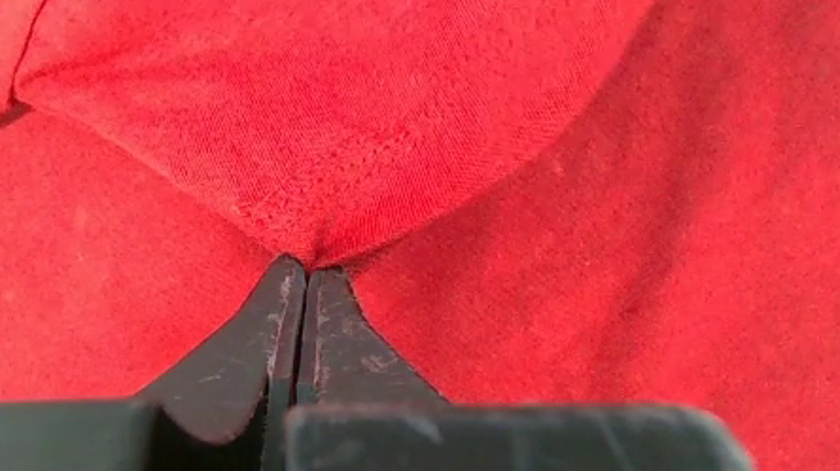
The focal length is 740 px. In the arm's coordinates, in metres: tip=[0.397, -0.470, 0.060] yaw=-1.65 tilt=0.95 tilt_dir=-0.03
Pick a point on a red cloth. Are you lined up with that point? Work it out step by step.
Red cloth: at (542, 31)
Where the gripper would land, going straight down: (329, 267)
Gap right in the image ≈ 0.048 m
Gap up in the image ≈ 0.051 m
Image right, in the arm's axes = (cos(yaw), sin(yaw)) = (cos(-1.65), sin(-1.65)) = (-0.079, -0.997)
Image up, in the arm's axes = (-sin(yaw), cos(yaw)) = (0.997, -0.079)
Move = gap right × image right + gap up × image up = 0.048 × (-0.079, -0.997) + 0.051 × (0.997, -0.079) = (0.047, -0.052) m
New position = tip + move = (0.397, -0.470) + (0.047, -0.052) = (0.444, -0.522) m
Length of the move = √(0.047² + (-0.052)²) = 0.070 m
Lined up (within 0.02 m)? 0.070 ≥ 0.02, so no
